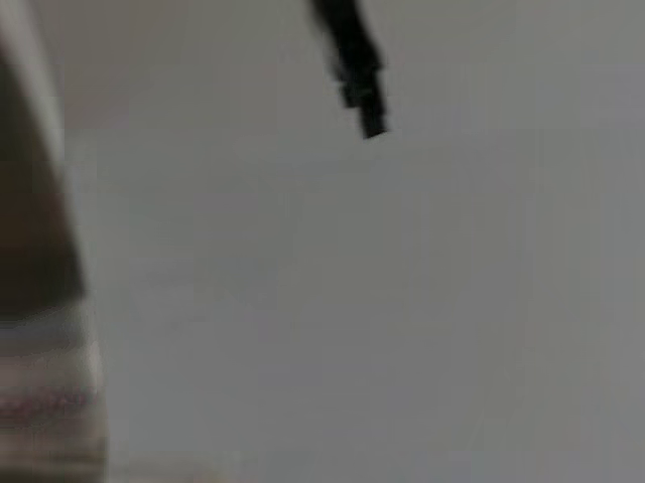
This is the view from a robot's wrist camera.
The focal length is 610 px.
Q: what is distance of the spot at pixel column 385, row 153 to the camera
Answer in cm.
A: Approx. 41.1 centimeters.
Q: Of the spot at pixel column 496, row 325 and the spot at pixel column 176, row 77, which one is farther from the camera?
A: The spot at pixel column 496, row 325.
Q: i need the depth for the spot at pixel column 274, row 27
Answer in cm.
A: Approx. 37.9 centimeters.
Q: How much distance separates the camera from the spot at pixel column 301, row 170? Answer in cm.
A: Approx. 40.4 centimeters.
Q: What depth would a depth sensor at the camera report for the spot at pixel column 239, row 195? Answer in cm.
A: Approx. 40.1 centimeters.
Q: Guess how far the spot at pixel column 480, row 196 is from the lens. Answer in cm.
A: Approx. 42.6 centimeters.
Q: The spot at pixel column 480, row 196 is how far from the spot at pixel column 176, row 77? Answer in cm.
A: Approx. 21.6 centimeters.
